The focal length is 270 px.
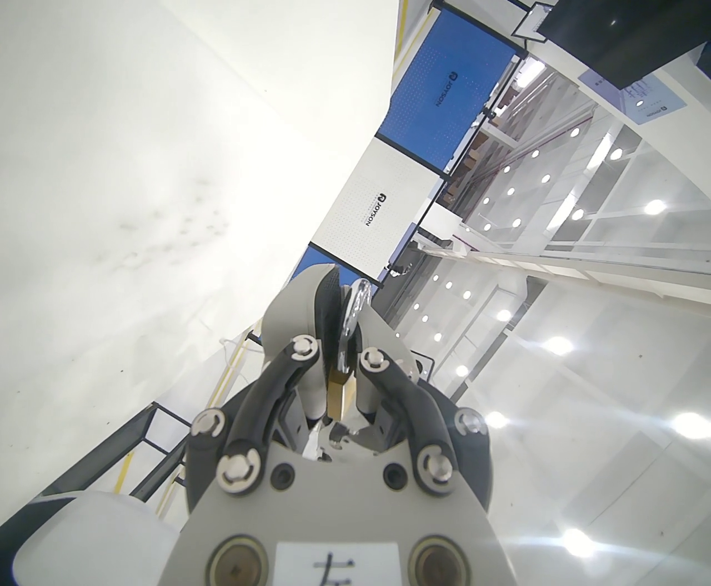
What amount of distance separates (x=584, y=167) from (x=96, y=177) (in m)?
6.488

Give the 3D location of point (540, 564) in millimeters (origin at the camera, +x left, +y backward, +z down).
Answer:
(-2710, -3268, 3769)

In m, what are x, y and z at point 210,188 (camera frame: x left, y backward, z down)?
(0.098, -0.192, -0.077)

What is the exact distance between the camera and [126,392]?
0.883ft

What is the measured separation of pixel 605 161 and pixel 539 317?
119.36 inches

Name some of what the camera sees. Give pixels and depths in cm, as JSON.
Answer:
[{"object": "shackle", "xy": [356, 307], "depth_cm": 11.8}]

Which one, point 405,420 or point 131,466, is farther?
point 131,466

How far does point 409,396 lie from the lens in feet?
0.260

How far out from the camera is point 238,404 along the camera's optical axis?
0.266 feet

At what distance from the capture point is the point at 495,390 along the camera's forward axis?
485.7 cm

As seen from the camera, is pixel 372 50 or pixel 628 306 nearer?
pixel 372 50

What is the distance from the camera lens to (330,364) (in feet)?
0.395

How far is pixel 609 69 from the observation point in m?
1.647

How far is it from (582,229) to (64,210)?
6.130 m

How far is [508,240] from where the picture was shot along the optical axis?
5.616 m

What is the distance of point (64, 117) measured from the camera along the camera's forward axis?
0.088 meters

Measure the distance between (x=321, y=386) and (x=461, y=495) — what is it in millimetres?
54

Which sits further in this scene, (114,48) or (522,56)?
(522,56)
